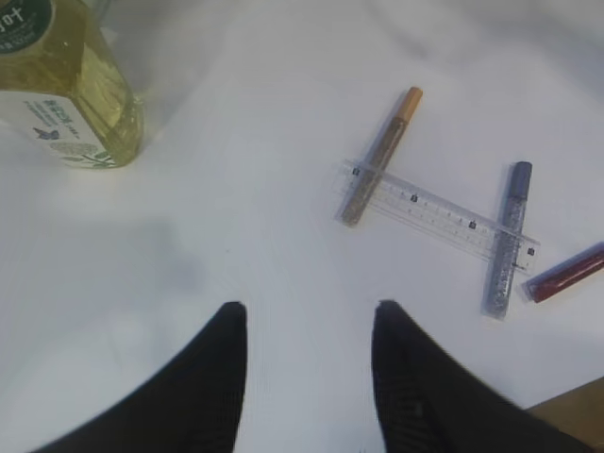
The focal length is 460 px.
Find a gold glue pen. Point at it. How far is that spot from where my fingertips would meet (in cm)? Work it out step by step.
Where the fingertips would meet: pixel (311, 332), depth ≈ 12.0 cm
Gold glue pen: pixel (380, 156), depth ≈ 37.0 cm
Forward = object depth − fingertip depth = 37.0 − 12.0 = 25.0 cm
Right of the fingertips ≈ 6.0 cm
Down from the fingertips ≈ -7.5 cm
Total distance = √(forward² + right² + down²) = √(25.0² + 6.0² + (-7.5)²) = 26.8 cm
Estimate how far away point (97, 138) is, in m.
0.29
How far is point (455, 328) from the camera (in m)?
0.35
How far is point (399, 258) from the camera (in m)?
0.36
